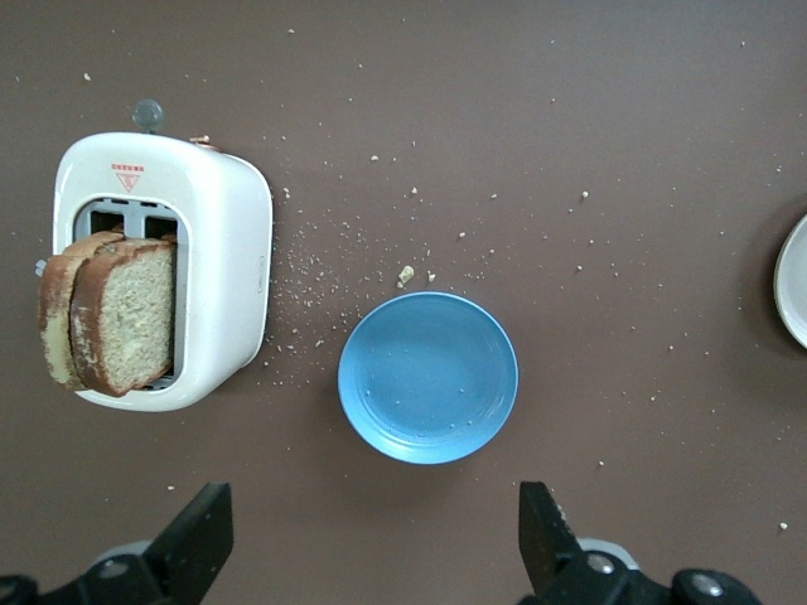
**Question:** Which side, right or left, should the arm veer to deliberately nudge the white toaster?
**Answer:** left

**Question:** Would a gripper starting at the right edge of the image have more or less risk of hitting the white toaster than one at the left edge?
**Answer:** less

